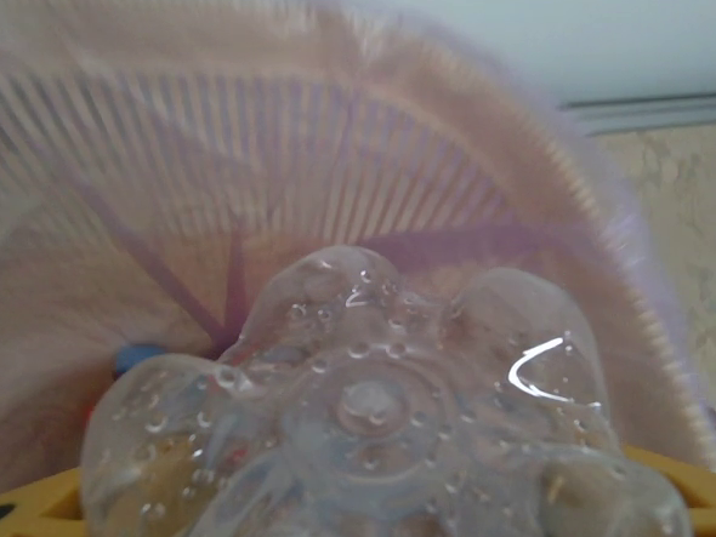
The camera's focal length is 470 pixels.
Q1. Relative to the camera, is point [293, 182] nearer than the held bottle at [381, 422]? True or false?
A1. false

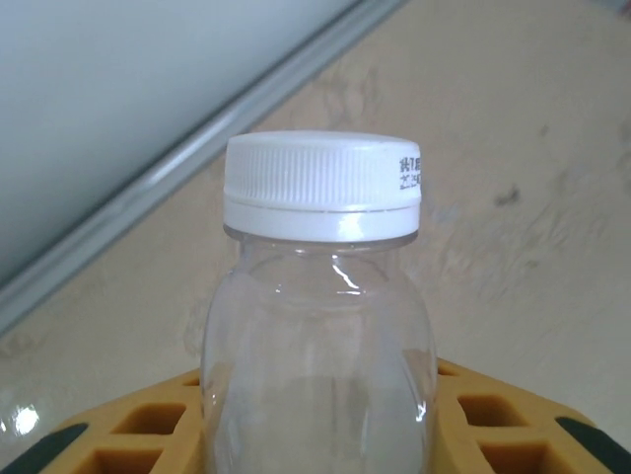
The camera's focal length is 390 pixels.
Q2. Relative to the camera, is point [214, 437] nearer than point [499, 340]? True or false?
A2. true

